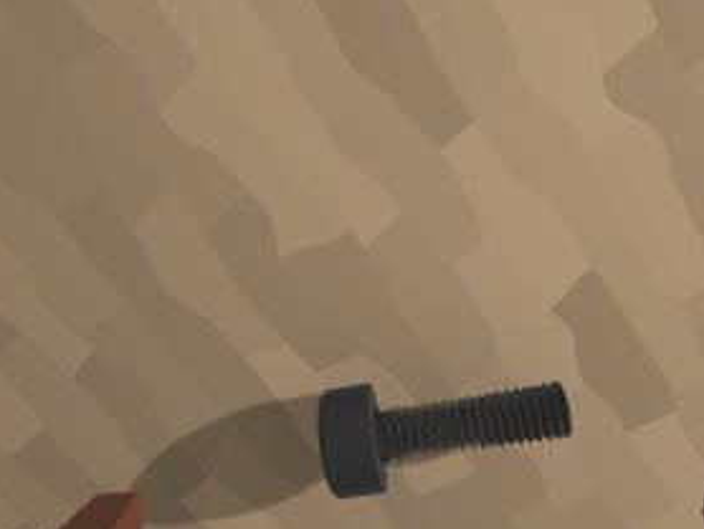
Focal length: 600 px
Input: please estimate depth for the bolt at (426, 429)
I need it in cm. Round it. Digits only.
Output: 20
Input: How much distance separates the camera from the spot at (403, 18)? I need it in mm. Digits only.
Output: 192
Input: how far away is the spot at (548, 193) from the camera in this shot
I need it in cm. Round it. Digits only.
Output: 20
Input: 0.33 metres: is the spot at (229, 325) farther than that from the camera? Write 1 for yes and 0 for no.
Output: 0
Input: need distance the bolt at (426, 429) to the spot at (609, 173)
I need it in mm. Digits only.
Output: 104
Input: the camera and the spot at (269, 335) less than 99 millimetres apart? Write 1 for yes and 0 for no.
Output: 0
